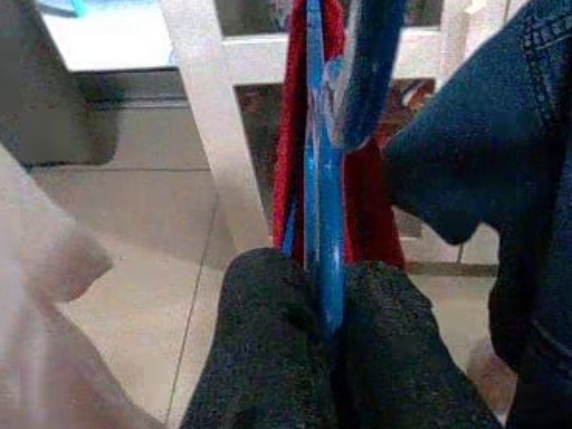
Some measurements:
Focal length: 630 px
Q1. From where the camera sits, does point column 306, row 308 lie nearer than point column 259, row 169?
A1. yes

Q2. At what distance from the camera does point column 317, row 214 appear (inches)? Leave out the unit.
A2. 3.7

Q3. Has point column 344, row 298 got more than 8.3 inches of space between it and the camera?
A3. no

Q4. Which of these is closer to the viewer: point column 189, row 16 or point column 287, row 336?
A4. point column 287, row 336

